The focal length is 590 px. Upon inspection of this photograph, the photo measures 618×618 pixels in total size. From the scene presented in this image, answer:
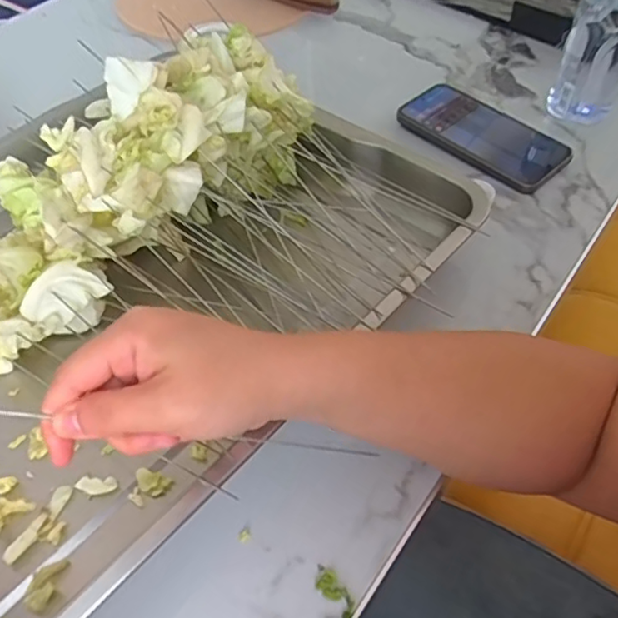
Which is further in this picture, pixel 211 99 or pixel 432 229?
pixel 432 229

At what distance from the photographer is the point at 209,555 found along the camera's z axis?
0.353 m

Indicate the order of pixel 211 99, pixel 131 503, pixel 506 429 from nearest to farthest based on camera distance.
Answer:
pixel 506 429 < pixel 131 503 < pixel 211 99

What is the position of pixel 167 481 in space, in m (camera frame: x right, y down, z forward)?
(-0.089, 0.109, 0.377)

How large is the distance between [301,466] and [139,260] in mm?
238

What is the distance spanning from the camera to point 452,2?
0.783 m

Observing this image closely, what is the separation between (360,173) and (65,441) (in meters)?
0.324

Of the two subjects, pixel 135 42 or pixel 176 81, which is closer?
pixel 176 81

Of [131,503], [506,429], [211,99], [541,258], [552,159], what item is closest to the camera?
[506,429]

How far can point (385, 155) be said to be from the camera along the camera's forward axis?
0.510 meters

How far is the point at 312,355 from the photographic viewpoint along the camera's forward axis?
29.7 centimetres

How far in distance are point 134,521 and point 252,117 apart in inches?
11.67

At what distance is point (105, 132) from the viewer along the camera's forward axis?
0.397 metres

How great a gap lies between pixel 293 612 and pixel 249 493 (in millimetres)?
70

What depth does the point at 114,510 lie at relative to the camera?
0.370 m

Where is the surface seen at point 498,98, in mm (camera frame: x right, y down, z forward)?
(209, -233, 654)

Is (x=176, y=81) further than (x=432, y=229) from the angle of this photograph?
No

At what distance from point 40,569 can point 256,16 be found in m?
0.733

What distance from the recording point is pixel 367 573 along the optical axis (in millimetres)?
352

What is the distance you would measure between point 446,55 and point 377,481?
540mm

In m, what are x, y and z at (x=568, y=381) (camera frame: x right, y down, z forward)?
(0.148, 0.041, 0.345)

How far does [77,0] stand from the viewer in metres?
0.825

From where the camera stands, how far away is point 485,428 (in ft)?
1.061
